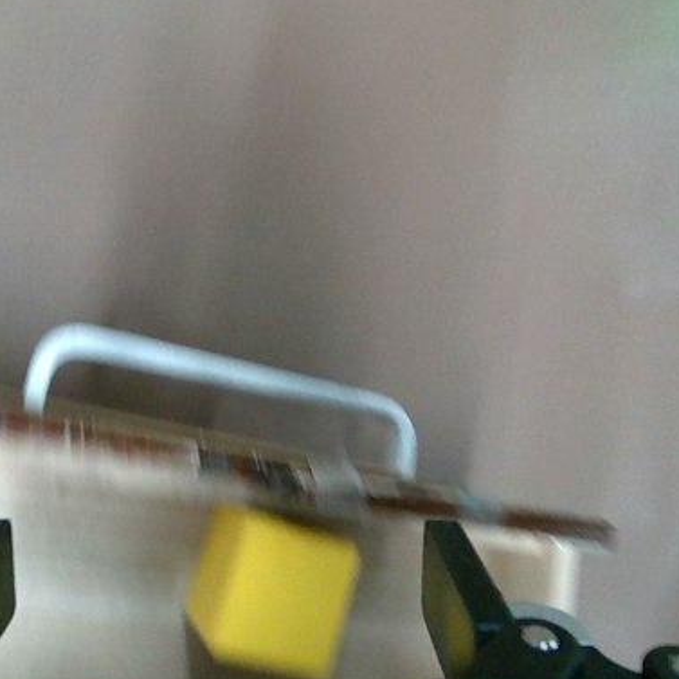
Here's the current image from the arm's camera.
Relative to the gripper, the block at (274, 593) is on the right.
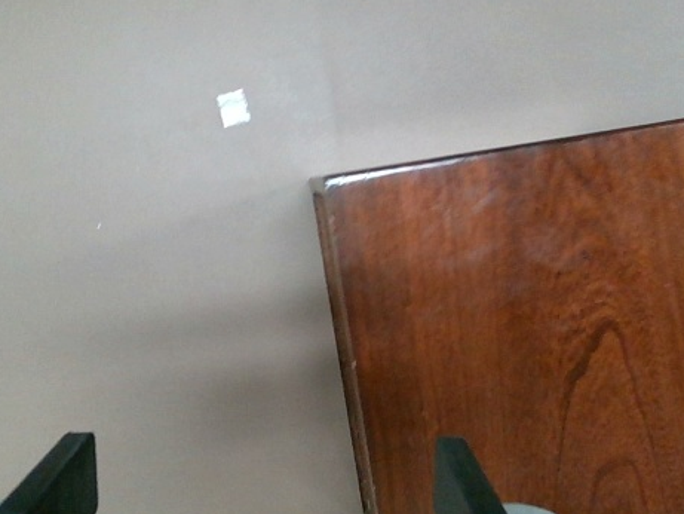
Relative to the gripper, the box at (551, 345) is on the right.
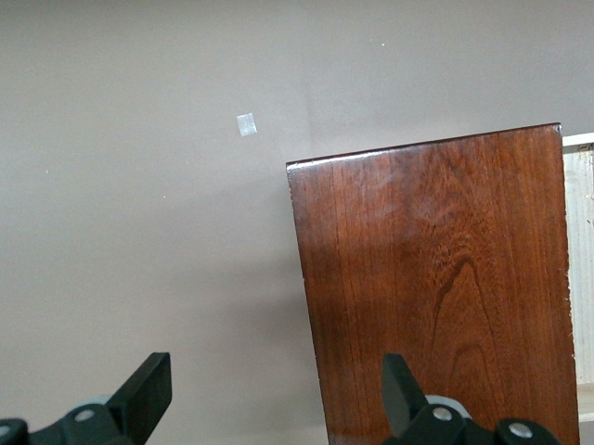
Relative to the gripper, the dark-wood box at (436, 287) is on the right.
